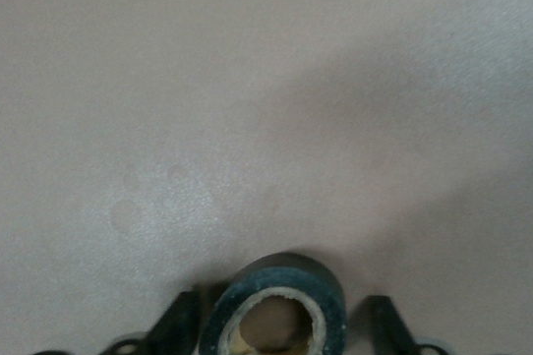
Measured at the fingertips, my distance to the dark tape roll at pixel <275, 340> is 0.018 m.
